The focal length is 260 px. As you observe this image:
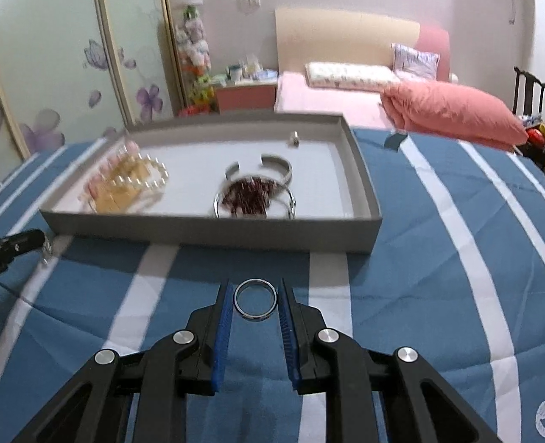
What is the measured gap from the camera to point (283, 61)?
179.2cm

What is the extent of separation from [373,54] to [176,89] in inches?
66.11

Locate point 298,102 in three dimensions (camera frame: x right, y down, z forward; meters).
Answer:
(0.152, -0.654, 1.338)

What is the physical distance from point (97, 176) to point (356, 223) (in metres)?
0.243

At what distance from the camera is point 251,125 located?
335mm

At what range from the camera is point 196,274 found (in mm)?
182

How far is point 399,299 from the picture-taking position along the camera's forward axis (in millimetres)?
158

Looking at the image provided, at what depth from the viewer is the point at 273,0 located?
150.2 cm

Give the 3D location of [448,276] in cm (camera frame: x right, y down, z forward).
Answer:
(13.7, 4.2, 16.6)

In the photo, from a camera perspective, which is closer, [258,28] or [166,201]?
[166,201]

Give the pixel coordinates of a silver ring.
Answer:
(256, 300)

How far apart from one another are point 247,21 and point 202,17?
38.6cm

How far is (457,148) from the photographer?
325 millimetres

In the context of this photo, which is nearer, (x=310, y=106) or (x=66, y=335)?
(x=66, y=335)

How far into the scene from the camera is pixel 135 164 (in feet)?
0.801

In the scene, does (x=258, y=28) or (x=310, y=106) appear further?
(x=258, y=28)

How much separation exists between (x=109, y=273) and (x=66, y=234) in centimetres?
9.7

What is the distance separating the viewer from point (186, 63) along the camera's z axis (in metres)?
1.728
